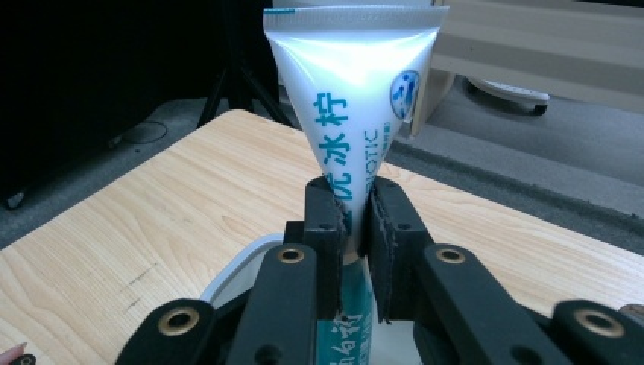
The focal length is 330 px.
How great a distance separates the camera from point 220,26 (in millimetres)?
1285

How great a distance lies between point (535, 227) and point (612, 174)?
51.42 inches

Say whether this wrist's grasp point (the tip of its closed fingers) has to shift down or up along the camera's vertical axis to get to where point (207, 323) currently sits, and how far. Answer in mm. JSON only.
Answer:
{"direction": "down", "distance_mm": 18}

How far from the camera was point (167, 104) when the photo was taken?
1777mm

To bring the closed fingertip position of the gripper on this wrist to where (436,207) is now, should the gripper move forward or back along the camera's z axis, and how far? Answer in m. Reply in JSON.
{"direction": "forward", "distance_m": 0.259}

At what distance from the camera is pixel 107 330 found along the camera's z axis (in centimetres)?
27.5

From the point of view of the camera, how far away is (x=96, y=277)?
1.027ft

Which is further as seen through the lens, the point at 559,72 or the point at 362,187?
the point at 559,72

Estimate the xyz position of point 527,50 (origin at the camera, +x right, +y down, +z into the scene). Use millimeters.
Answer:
(677, -431, 1075)

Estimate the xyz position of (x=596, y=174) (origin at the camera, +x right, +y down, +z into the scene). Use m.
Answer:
(1.076, -0.032, 1.282)

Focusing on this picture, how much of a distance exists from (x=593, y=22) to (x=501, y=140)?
0.577 metres

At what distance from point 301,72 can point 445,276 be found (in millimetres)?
56

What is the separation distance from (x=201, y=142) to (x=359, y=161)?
0.431 meters

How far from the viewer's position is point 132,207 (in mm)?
381

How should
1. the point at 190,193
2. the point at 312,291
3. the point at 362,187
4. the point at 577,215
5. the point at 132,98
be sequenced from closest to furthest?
the point at 312,291
the point at 362,187
the point at 190,193
the point at 577,215
the point at 132,98

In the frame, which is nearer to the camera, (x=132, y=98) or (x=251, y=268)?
(x=251, y=268)

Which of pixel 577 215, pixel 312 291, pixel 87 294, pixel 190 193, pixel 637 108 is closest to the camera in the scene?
pixel 312 291

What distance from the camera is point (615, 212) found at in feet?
3.730

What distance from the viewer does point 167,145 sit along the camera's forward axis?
1.517 m

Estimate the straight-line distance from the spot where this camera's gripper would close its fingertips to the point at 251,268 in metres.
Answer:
0.115

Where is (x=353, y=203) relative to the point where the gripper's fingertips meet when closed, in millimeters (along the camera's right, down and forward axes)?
(0, -1, -19)

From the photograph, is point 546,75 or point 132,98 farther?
point 132,98

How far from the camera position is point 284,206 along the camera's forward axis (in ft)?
1.242

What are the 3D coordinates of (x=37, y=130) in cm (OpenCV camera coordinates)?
(-100.7, -18.5, 116.1)

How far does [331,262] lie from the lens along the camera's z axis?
3.09 inches

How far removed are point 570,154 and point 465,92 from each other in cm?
61.6

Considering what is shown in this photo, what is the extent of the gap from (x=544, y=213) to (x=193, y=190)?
47.05 inches
